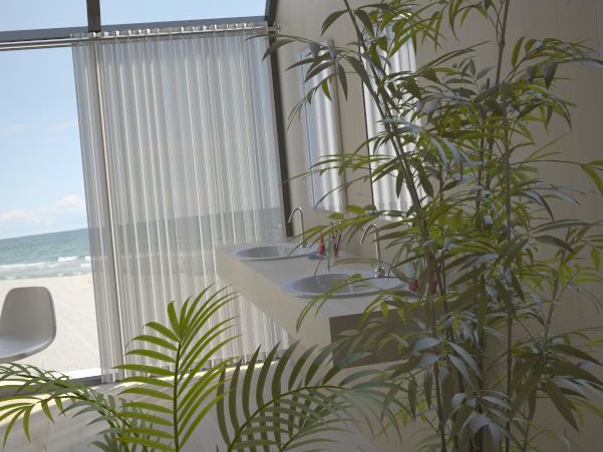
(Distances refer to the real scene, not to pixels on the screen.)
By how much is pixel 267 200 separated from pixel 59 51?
35.0 feet

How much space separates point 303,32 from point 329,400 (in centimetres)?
341

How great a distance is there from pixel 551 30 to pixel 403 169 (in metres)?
0.94

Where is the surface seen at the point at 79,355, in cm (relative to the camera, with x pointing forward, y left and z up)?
(1547, 384, -223)

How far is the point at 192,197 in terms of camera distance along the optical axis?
534 cm

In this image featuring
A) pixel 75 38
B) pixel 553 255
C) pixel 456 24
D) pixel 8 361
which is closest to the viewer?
pixel 553 255

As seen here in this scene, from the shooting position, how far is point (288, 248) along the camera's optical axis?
4.91m

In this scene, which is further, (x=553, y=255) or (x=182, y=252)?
(x=182, y=252)

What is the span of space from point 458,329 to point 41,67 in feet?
46.0

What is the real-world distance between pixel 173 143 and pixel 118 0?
34.7 feet

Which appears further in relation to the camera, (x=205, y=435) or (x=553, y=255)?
(x=205, y=435)

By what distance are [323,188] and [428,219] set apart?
2.98 m

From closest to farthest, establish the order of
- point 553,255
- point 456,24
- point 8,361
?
point 553,255
point 456,24
point 8,361

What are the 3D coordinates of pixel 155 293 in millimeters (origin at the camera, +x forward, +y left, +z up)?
(5366, 883, -402)

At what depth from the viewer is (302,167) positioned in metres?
5.22

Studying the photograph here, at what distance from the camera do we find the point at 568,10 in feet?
7.70

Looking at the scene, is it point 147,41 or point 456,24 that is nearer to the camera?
point 456,24

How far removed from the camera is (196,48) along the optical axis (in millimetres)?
5323

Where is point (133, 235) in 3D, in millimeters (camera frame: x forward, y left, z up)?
(5243, 992, -53)

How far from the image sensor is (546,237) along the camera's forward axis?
156cm

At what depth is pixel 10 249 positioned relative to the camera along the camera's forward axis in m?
15.0

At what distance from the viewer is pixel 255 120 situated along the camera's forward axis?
544 centimetres

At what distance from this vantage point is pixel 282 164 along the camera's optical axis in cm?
557
